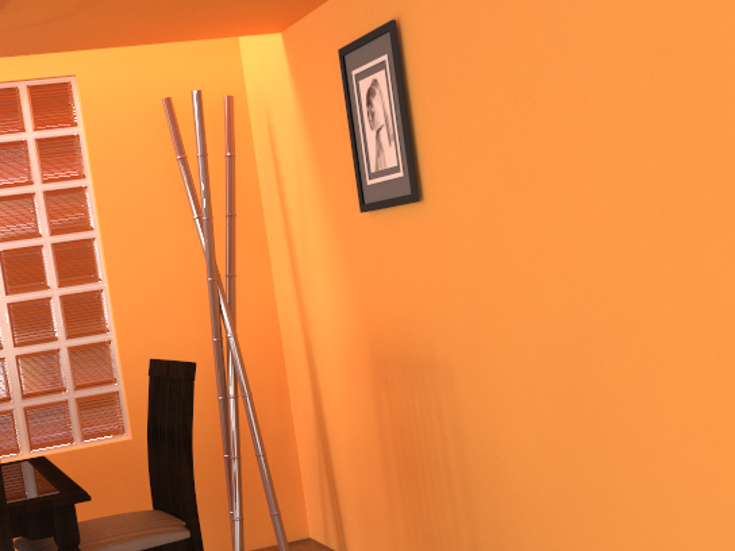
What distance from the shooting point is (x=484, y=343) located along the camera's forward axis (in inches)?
113

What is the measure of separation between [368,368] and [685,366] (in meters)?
1.46

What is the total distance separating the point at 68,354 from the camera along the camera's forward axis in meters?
3.96

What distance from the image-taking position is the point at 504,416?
9.30 ft

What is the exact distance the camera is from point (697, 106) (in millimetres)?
2089

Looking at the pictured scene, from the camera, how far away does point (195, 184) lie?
13.6 feet

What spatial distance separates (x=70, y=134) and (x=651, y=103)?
233 centimetres

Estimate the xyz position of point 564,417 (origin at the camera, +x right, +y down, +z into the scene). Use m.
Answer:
(0.42, 0.31, 2.60)

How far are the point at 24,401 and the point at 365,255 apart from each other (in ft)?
4.27

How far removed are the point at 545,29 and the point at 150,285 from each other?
2.00m

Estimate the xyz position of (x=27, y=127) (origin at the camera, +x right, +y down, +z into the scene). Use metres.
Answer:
(-1.13, -0.49, 3.92)

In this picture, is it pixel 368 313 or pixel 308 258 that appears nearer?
pixel 368 313

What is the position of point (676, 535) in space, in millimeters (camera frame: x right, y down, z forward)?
(577, 490, 2294)

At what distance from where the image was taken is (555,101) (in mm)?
2471

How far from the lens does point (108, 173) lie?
13.2 ft

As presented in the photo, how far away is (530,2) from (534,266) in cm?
55

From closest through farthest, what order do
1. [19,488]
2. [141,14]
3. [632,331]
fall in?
[632,331]
[19,488]
[141,14]

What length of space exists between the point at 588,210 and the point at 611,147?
0.48ft

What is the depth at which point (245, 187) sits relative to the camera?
4.20m

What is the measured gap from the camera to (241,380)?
12.7 feet

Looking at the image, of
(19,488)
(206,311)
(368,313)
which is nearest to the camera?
(19,488)

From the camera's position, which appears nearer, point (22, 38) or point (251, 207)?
point (22, 38)

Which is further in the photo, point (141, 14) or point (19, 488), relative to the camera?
point (141, 14)
